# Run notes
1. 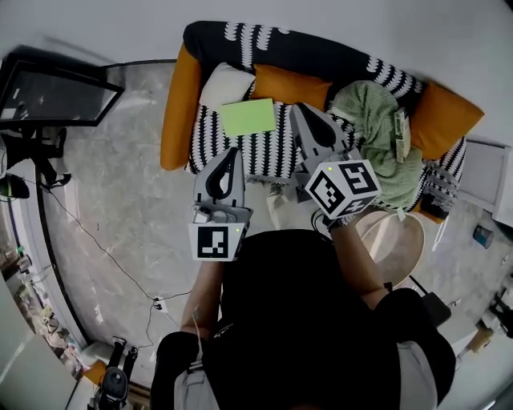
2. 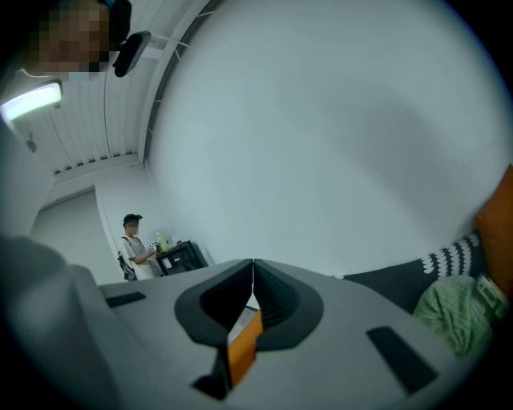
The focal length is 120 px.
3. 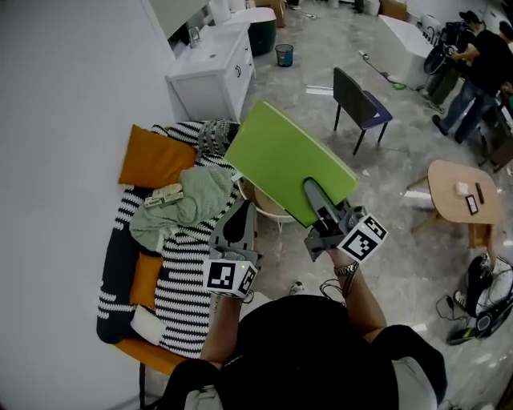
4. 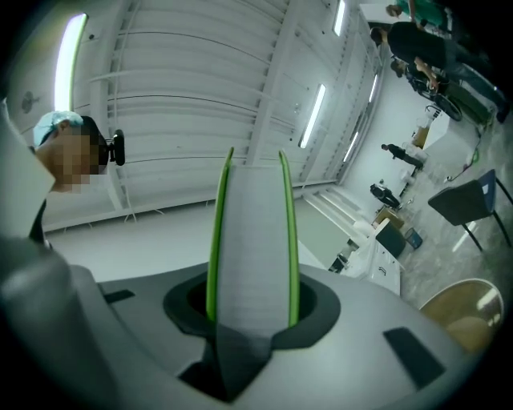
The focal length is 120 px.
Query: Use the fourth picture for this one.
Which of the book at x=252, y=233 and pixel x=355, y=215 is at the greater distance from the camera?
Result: pixel x=355, y=215
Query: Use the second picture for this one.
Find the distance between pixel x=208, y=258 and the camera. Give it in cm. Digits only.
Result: 122.7
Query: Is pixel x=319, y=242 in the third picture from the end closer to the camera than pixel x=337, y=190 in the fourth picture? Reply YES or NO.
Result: YES
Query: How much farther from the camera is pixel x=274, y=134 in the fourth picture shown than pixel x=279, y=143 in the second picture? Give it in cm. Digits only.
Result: 156.8
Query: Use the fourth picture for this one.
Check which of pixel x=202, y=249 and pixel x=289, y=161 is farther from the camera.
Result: pixel x=289, y=161
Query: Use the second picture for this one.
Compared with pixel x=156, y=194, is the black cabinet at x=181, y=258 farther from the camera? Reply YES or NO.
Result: NO
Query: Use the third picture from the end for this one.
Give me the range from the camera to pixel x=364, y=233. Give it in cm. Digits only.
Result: 35.6
